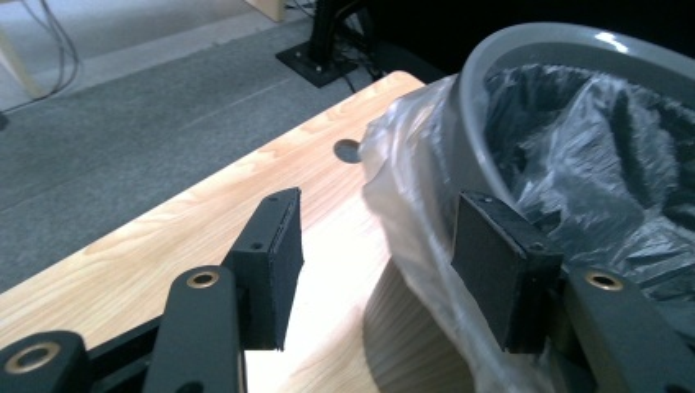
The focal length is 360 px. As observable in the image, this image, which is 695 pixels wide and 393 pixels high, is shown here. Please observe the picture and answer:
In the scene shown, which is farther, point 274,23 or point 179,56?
point 274,23

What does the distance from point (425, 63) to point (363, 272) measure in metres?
1.35

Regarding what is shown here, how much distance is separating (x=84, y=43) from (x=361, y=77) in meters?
1.24

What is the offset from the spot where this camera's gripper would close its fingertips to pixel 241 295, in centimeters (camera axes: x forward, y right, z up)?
(-4.2, -3.1, -1.3)

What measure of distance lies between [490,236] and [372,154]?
0.437 ft

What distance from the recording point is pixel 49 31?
153.9 centimetres

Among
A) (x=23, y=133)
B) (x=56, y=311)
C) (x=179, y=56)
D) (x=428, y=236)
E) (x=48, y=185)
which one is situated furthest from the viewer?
(x=179, y=56)

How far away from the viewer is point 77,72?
1428 millimetres

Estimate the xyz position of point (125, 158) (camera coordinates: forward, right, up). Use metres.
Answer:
(1.231, -0.772, 0.134)

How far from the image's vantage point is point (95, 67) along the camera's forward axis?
1.47 m

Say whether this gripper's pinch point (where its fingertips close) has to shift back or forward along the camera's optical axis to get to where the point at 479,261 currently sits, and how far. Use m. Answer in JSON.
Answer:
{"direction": "back", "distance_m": 0.024}

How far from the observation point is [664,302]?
0.805 ft

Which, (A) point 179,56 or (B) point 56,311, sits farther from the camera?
(A) point 179,56

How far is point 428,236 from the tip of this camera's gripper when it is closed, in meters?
0.06

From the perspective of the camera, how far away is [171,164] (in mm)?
1248

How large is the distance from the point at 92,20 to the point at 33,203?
104.5 centimetres

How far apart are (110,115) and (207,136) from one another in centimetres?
36.6

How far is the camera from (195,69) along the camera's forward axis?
157.5cm

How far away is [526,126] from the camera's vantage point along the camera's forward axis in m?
0.28

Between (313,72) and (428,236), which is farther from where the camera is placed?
(313,72)

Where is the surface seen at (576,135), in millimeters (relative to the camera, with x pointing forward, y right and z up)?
(267, 173, 46)

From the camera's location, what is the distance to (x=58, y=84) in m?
1.37

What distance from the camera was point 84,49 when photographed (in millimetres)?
1514

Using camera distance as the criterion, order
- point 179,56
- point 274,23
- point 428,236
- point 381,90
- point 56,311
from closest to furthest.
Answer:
point 428,236, point 56,311, point 381,90, point 179,56, point 274,23

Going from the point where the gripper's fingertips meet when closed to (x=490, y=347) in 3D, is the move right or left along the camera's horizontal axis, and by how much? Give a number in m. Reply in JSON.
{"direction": "right", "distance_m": 0.041}

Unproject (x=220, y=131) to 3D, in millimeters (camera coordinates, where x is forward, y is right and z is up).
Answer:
(1379, -492, 251)

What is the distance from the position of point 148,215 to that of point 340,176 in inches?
9.64
